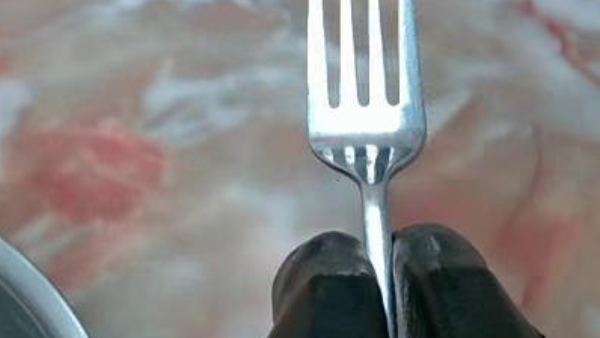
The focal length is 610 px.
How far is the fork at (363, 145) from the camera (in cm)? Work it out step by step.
Actual span ≈ 2.3 cm
Edge pixels: (311, 146), (422, 144)
Apparent span = √((422 − 311)² + (146 − 144)²) = 111 px
Depth = focal length × actual span / apparent span = 610 × 2.3 / 111 = 12.6 cm
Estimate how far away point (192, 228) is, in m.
0.17
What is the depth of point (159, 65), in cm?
21.4
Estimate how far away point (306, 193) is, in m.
0.17
